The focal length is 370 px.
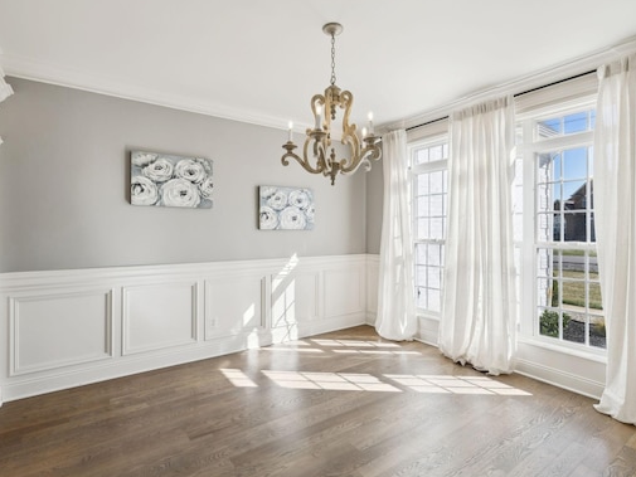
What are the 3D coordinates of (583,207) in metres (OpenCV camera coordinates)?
(2.33, -0.28, 3.21)

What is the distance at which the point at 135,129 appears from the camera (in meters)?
3.54

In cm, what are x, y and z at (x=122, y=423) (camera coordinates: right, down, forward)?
(-139, 132, 267)

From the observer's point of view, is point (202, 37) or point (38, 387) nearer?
point (202, 37)

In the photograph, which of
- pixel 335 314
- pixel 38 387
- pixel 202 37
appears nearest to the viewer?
pixel 202 37

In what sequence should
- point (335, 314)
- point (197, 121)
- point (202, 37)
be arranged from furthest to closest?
point (335, 314)
point (197, 121)
point (202, 37)

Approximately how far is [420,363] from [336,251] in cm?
184

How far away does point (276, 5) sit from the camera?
2.26m

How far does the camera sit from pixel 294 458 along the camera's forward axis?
7.37 ft

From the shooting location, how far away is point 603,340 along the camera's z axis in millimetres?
3131

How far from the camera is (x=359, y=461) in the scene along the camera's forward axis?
2221 mm

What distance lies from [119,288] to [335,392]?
218 centimetres

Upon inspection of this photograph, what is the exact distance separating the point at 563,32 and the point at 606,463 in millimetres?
2792

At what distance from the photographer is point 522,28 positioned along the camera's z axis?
98.1 inches

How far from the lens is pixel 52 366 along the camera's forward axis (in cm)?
316

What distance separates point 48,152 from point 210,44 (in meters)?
1.69

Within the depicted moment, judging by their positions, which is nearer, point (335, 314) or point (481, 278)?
point (481, 278)

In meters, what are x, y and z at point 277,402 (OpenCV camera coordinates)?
(-0.32, 1.30, 2.97)

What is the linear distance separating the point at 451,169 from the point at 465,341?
5.94ft

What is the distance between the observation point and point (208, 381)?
337 centimetres

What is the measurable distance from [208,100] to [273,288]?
223 centimetres

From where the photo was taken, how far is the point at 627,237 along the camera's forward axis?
2.70m

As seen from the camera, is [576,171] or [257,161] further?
[257,161]
